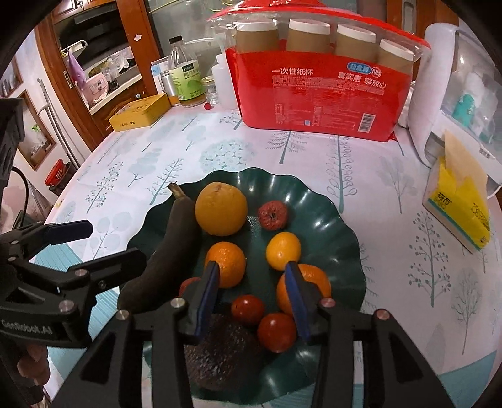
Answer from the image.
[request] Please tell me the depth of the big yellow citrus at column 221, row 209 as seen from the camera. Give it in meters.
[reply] 0.170m
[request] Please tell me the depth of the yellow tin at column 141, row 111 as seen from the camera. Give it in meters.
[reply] 0.363m
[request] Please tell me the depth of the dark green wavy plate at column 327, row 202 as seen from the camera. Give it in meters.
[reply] 0.186m
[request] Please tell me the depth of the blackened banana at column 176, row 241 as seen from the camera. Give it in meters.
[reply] 0.176m
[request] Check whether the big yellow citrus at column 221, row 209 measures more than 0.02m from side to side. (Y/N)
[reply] Y
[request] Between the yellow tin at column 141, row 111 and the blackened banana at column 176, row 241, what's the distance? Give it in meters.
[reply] 0.390m
